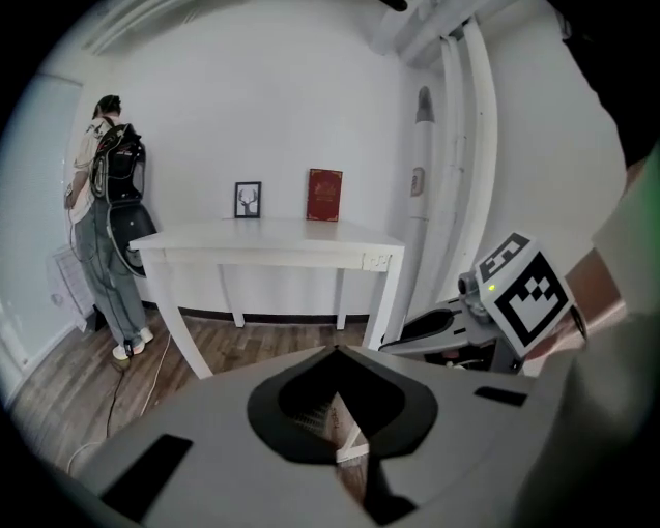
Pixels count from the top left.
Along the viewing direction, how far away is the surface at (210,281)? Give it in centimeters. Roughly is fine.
Around 92 cm.
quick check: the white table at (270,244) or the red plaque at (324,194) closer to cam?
Going with the white table.
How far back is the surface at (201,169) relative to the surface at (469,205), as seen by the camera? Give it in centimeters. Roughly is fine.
by 23 cm
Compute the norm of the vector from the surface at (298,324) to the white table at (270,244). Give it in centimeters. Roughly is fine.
About 95 cm.
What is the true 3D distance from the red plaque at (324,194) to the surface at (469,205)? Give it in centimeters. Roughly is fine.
Around 68 cm.
